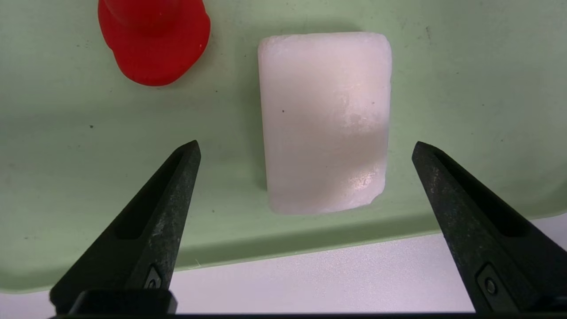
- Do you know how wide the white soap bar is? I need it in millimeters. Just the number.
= 59
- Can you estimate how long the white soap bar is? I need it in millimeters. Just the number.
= 84
